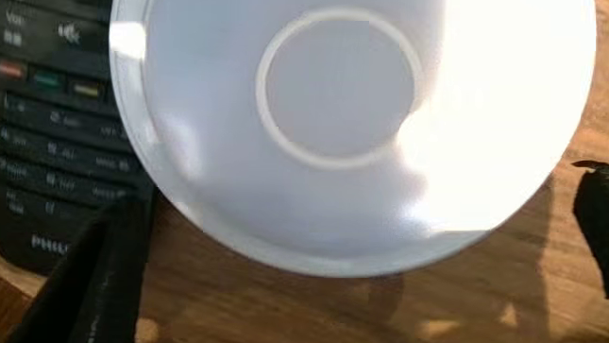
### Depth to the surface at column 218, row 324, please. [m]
Somewhere near 0.197 meters.

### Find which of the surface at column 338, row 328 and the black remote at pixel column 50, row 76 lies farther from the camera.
The surface at column 338, row 328 lies farther out.

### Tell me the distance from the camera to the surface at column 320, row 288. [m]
I'd say 0.187 meters.

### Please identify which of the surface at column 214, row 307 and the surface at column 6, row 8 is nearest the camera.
The surface at column 6, row 8 is closer.

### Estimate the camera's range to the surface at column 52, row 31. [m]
The surface at column 52, row 31 sits about 0.139 meters away.

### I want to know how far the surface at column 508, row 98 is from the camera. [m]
Roughly 0.112 meters.

